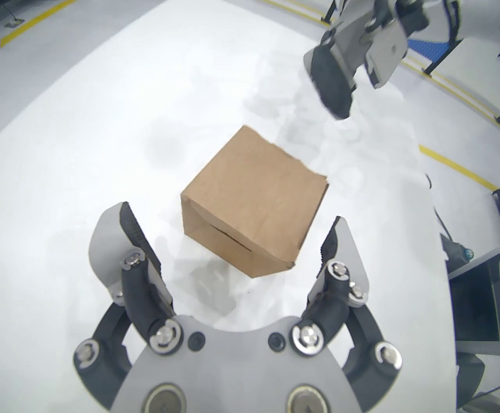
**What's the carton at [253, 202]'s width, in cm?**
The real width of the carton at [253, 202] is roughly 7.8 centimeters.

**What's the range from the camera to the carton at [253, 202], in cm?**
From the lens, the carton at [253, 202] is about 11.8 centimeters away.

